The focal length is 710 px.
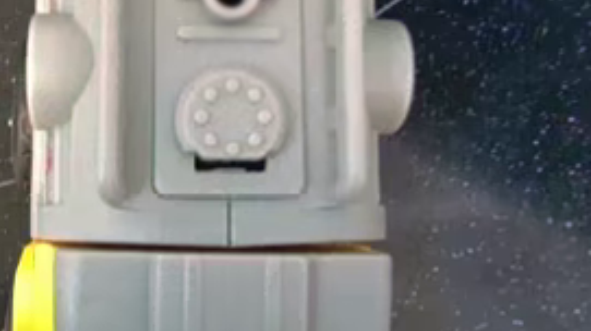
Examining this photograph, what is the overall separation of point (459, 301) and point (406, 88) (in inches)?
3.21

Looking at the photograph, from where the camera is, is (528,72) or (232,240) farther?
(528,72)

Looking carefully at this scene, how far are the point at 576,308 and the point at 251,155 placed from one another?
11.4 centimetres

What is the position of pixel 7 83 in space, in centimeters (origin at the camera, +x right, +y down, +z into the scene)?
(-6.0, -1.7, 14.0)

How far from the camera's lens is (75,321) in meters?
0.076

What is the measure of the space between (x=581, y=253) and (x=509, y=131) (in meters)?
0.031

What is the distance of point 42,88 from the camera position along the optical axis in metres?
0.082

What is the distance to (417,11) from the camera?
165 millimetres

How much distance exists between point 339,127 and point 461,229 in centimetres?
8.6

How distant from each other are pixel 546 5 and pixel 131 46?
0.122 metres

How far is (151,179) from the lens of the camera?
0.080m

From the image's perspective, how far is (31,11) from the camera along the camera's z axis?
14.3 centimetres

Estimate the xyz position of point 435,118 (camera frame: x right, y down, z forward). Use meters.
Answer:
(0.030, -0.010, 0.164)

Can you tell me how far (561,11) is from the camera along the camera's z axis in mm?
175

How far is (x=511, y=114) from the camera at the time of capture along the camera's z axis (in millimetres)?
169

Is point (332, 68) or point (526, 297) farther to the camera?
point (526, 297)

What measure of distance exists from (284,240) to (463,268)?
88mm

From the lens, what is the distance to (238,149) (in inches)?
3.15

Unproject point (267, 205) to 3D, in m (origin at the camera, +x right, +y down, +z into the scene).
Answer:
(-0.004, 0.005, 0.083)

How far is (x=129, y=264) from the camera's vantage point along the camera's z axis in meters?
0.077

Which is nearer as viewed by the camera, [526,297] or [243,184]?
[243,184]
